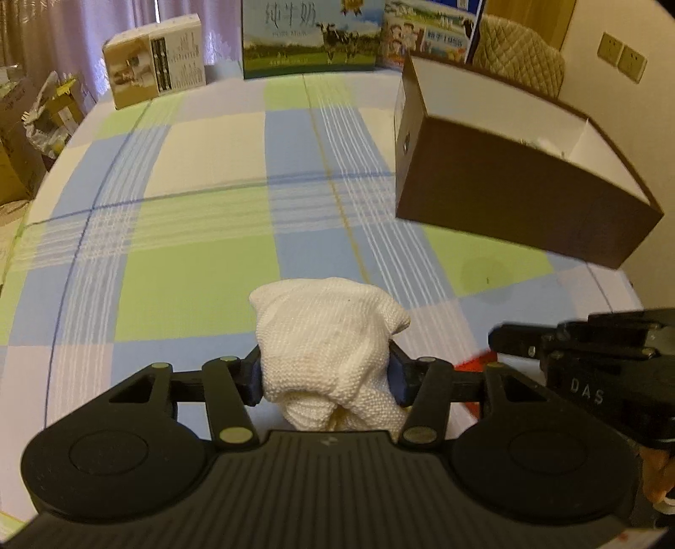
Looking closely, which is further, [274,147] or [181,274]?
[274,147]

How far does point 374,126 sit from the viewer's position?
423 millimetres

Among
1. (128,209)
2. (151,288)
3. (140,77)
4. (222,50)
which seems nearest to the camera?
(151,288)

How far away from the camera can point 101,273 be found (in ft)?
0.801

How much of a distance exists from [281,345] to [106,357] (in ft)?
0.601

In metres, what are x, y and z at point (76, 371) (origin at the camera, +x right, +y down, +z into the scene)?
(-0.208, 0.083, 0.186)

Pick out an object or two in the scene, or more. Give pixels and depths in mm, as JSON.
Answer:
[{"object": "blue-and-green milk carton", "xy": [307, 38], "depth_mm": 466}]

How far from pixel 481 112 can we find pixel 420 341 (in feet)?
1.274

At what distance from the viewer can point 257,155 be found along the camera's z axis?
0.359m

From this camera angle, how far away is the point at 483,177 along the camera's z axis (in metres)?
0.250

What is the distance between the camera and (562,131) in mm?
389

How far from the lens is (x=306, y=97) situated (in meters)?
0.464

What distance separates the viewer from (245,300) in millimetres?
245

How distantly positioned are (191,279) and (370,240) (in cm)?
16.6

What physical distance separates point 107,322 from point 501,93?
0.573 metres

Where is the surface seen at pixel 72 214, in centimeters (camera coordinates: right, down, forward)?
(-31.1, -6.6, 28.4)

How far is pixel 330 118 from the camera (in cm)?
42.4

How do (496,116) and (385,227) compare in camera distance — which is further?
(496,116)
